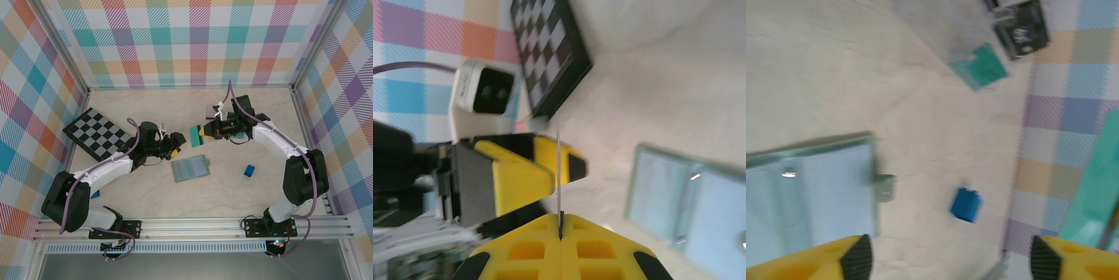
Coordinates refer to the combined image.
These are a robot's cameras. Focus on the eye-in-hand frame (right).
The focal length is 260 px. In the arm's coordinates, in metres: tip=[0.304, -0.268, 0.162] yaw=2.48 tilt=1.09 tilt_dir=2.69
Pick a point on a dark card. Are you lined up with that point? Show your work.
Dark card: at (1026, 30)
Going straight down, the gripper lands at: (751, 183)
Gap right in the picture ≈ 0.285 m
Gap up in the picture ≈ 0.114 m
Picture right, in the arm's axes = (cos(yaw), sin(yaw)) = (cos(2.48), sin(2.48)) = (-0.789, 0.614)
Picture up, in the arm's axes = (-sin(yaw), cos(yaw)) = (-0.614, -0.789)
Move = gap right × picture right + gap up × picture up = 0.285 × (-0.789, 0.614) + 0.114 × (-0.614, -0.789) = (-0.295, 0.085) m
Goal = tip + move = (0.304, -0.268) + (-0.295, 0.085) = (0.009, -0.183) m
Length of the move = √((-0.295)² + 0.085²) = 0.307 m
Lined up (within 0.02 m)? 0.307 ≥ 0.02, so no
